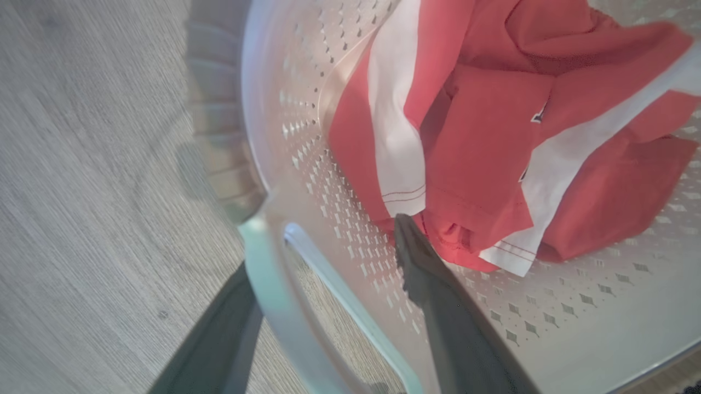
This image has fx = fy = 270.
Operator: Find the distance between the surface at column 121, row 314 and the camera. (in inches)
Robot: Roughly 9.8 inches.
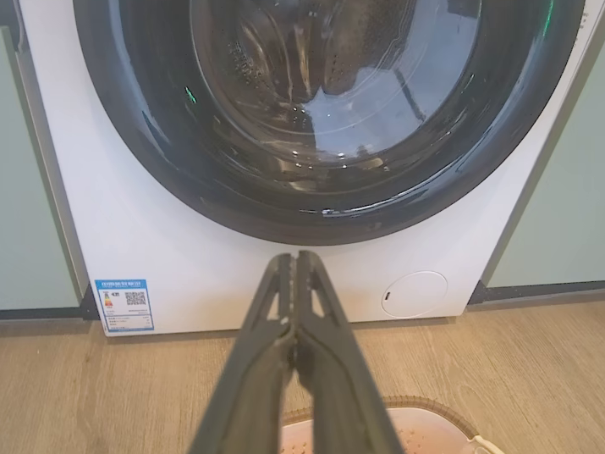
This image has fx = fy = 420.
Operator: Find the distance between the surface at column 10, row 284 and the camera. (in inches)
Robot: Roughly 21.9 inches.
